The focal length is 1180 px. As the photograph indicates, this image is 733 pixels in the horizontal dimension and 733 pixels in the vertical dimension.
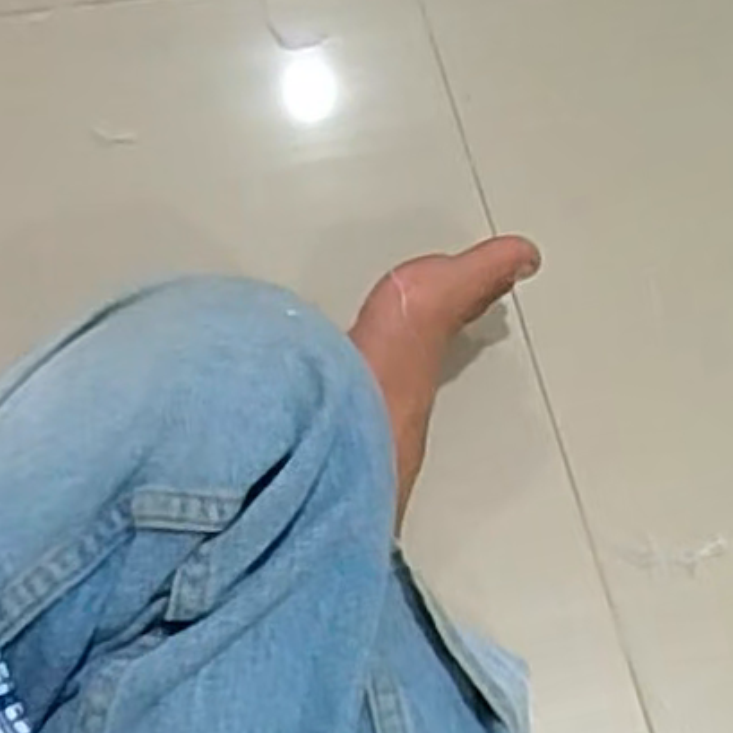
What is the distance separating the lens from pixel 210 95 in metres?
0.70

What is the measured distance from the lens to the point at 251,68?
2.338ft

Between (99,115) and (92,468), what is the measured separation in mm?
348

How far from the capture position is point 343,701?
410 millimetres

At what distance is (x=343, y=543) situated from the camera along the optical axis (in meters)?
0.41

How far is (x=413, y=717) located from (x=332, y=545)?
0.275ft

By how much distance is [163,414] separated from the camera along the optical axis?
1.304ft

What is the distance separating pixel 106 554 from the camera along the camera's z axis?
38.6 cm

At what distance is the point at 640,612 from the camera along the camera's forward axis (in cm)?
53.9

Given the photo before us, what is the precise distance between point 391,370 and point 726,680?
0.20m

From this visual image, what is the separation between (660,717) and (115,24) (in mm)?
503

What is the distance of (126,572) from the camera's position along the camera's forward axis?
0.39 metres

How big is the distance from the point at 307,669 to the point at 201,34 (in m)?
0.45

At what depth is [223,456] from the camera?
389 mm

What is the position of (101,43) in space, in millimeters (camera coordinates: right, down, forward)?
(-159, -194, 714)

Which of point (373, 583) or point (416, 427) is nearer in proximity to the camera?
point (373, 583)

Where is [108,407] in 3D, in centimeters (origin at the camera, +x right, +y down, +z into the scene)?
(-8.6, 1.4, 40.3)

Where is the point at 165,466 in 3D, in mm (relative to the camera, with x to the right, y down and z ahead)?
(-65, 33, 390)

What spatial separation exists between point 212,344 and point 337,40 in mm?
366
